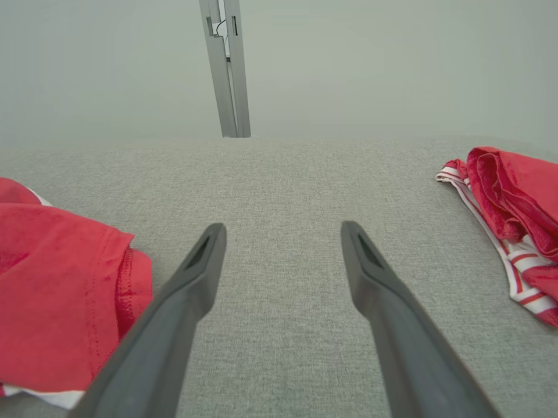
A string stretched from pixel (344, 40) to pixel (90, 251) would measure 62 cm.
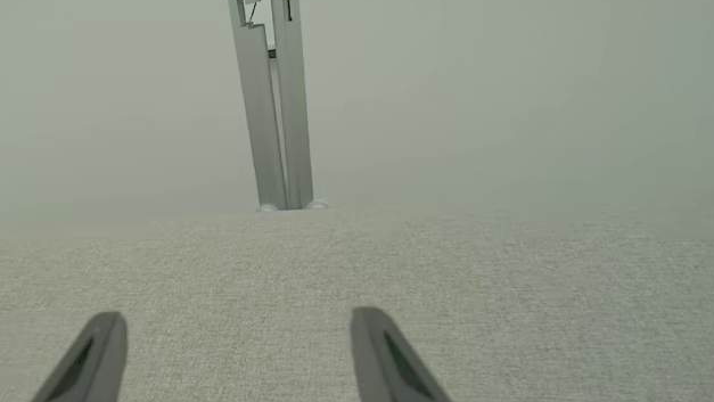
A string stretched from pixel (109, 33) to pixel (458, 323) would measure 59 cm.
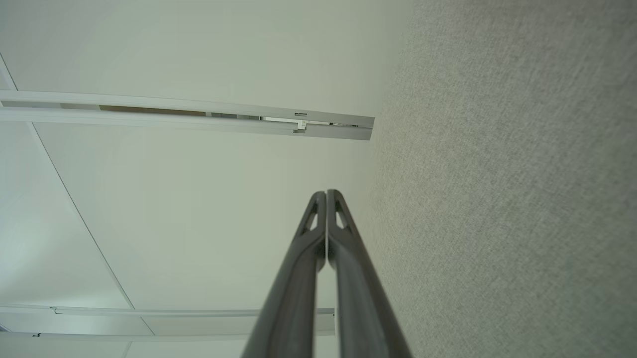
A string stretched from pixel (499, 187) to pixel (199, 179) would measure 81 cm.
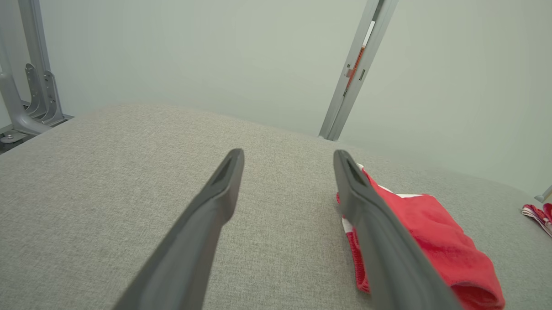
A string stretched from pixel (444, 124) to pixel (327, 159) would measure 63 cm.
